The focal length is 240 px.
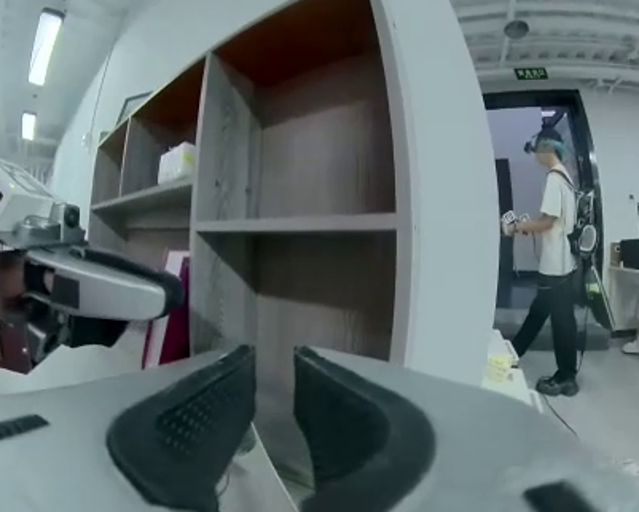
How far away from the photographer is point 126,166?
40.9 cm

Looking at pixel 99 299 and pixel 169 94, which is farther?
pixel 169 94

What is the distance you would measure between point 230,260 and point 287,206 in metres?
0.12

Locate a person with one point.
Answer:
(550, 251)

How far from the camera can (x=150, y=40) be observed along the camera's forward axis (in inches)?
26.21

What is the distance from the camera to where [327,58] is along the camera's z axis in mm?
309

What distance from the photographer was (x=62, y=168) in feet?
5.35

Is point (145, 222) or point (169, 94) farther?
point (145, 222)

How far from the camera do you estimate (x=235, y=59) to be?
29.0 centimetres

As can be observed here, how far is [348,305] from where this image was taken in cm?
34.0

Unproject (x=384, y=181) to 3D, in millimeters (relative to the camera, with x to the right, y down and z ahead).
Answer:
(88, -96, 306)

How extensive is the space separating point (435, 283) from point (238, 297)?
0.28 metres

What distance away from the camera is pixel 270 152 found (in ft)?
1.26

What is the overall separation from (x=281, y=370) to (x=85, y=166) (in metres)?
1.83

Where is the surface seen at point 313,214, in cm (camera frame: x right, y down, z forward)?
(-0.9, -6.2, 35.5)

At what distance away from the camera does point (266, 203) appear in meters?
0.39

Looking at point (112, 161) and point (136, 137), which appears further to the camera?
point (112, 161)

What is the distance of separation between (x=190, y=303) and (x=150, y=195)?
0.22m
